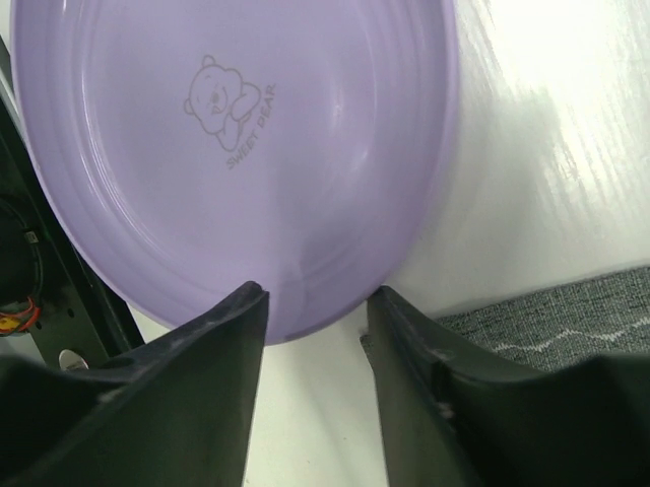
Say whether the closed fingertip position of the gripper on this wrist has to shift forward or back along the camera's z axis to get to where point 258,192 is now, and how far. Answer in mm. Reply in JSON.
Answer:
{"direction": "forward", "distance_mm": 22}

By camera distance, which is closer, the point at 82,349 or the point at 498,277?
the point at 498,277

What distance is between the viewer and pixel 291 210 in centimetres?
16.6

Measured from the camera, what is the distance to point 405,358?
87 mm

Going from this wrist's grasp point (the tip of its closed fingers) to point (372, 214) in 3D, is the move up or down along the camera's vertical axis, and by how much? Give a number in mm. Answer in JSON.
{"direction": "up", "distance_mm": 28}

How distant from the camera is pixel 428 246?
151mm

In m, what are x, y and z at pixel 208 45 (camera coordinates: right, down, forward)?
(-0.047, -0.081, 0.164)

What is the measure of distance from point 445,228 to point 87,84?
0.585 feet

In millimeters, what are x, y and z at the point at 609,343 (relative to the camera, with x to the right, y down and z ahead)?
(98, 35, 134)

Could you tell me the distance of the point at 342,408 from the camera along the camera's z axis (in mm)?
187

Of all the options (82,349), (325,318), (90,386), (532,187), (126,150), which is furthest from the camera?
(82,349)

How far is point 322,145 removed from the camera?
6.08 inches

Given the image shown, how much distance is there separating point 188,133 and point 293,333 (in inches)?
3.93

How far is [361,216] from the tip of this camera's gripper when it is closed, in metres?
0.033

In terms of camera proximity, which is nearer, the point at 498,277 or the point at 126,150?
the point at 498,277

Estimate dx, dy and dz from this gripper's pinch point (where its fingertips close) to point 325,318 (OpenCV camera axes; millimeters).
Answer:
(4, 11, 4)

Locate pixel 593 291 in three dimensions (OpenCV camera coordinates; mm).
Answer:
(90, 17, 131)

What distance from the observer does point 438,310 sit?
155 millimetres

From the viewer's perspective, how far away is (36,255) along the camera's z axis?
0.229m

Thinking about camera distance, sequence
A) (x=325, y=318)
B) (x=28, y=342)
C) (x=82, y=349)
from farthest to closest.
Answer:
(x=28, y=342) > (x=82, y=349) > (x=325, y=318)

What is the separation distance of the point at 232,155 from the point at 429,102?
0.085 metres

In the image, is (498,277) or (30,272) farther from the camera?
(30,272)

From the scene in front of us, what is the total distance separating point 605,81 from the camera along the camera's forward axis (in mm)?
117

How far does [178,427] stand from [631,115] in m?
0.142

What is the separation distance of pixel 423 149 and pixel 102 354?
0.737 ft

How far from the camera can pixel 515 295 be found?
0.468ft

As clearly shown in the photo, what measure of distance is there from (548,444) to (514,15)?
0.127 m
